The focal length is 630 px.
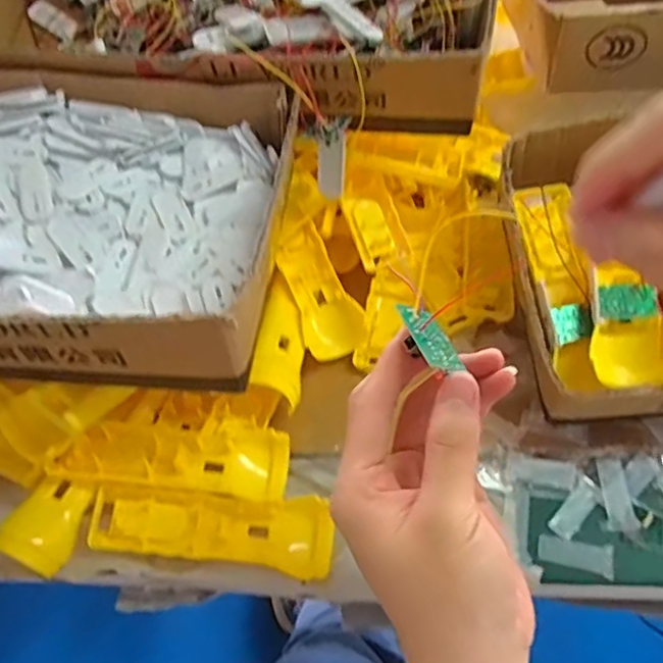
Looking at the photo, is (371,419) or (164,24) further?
(164,24)

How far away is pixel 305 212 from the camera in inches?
20.35

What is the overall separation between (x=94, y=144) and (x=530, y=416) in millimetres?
376

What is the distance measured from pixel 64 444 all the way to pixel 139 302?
0.113m

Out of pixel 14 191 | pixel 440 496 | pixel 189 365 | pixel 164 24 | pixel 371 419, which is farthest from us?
pixel 164 24

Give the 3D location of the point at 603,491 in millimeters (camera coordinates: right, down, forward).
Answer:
(191, 112, 446)

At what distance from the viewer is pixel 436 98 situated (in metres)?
0.463

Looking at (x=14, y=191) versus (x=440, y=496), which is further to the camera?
(x=14, y=191)

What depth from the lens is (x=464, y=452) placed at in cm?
24.7

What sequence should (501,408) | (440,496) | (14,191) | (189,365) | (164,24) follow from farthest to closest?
(164,24) → (501,408) → (14,191) → (189,365) → (440,496)

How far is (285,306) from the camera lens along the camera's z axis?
51.0 centimetres

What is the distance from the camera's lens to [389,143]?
0.516m

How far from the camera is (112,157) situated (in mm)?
453

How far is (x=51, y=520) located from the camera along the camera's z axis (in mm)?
436

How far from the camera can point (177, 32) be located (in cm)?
51.6

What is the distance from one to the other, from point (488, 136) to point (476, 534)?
423mm

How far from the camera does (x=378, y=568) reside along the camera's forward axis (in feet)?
0.815

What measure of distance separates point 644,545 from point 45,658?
104.0 cm

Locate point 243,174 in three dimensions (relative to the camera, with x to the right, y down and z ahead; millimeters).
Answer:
(-61, -108, 435)

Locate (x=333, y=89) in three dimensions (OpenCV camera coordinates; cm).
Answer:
(0.1, -17.7, 46.3)

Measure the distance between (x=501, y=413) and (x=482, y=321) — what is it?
0.085 meters

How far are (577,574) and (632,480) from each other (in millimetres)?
81

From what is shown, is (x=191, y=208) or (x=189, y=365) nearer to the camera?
(x=189, y=365)
